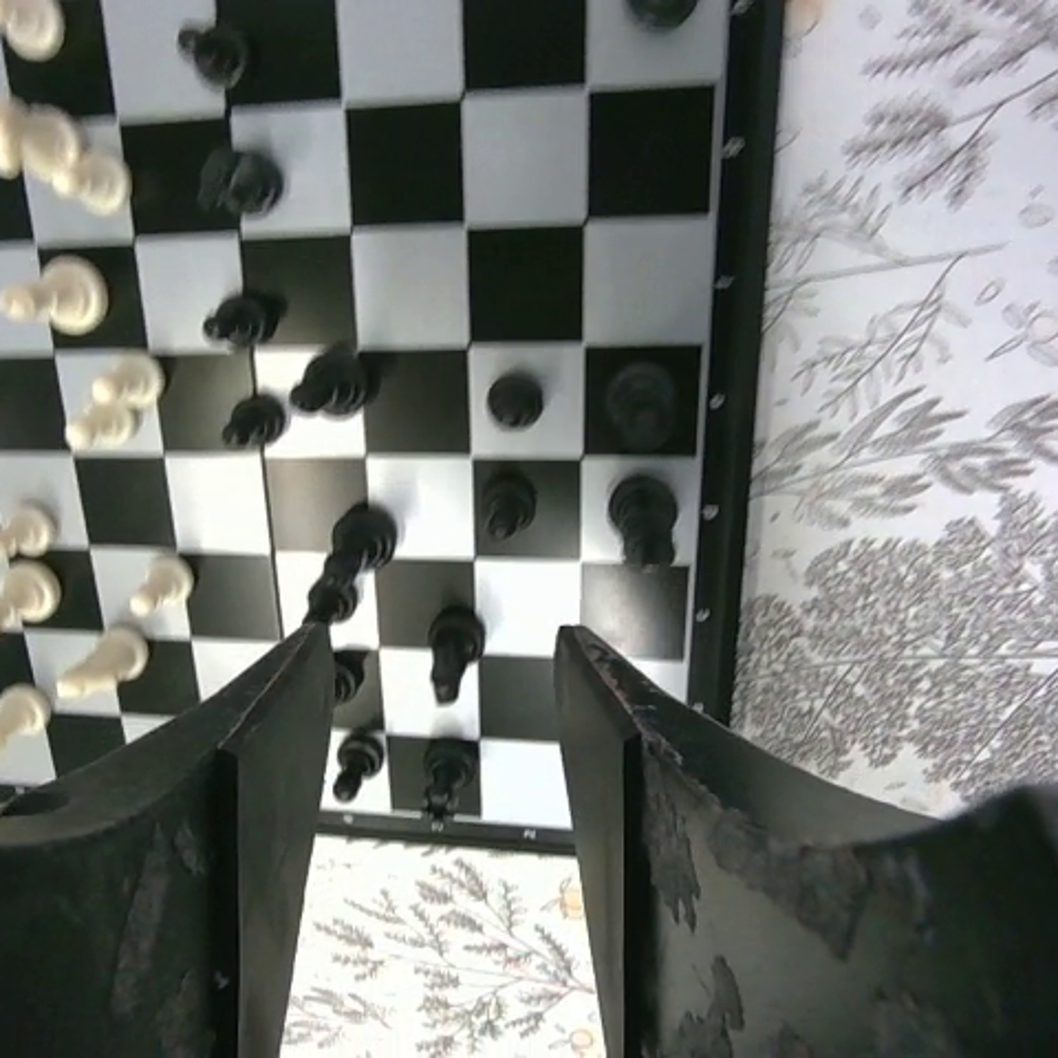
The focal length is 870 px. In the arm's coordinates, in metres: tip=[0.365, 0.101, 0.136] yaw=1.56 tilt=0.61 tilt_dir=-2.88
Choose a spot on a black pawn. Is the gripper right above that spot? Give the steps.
Black pawn: pixel (642, 501)
Where the gripper would land: (508, 505)
Gap right in the image ≈ 0.037 m
Gap up in the image ≈ 0.002 m
Image right, in the arm's axes = (cos(yaw), sin(yaw)) = (cos(1.56), sin(1.56)) = (0.011, 1.000)
Image up, in the arm's axes = (-sin(yaw), cos(yaw)) = (-1.000, 0.011)
Move = gap right * image right + gap up * image up = 0.037 * (0.011, 1.000) + 0.002 * (-1.000, 0.011) = (-0.002, 0.037) m
Goal = tip + move = (0.365, 0.101) + (-0.002, 0.037) = (0.363, 0.138) m
Distance to move = sqrt((-0.002)^2 + 0.037^2) = 0.037 m
Lined up (within 0.02 m)? 0.037 >= 0.02, so no
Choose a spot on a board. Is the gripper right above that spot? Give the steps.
Board: pixel (530, 181)
Where the gripper would land: (508, 505)
Gap right in the image ≈ 0.004 m
Gap up in the image ≈ 0.086 m
Image right, in the arm's axes = (cos(yaw), sin(yaw)) = (cos(1.56), sin(1.56)) = (0.011, 1.000)
Image up, in the arm's axes = (-sin(yaw), cos(yaw)) = (-1.000, 0.011)
Move = gap right * image right + gap up * image up = 0.004 * (0.011, 1.000) + 0.086 * (-1.000, 0.011) = (-0.086, 0.005) m
Goal = tip + move = (0.365, 0.101) + (-0.086, 0.005) = (0.279, 0.106) m
Distance to move = sqrt((-0.086)^2 + 0.005^2) = 0.086 m
Lined up (within 0.02 m)? 0.086 >= 0.02, so no
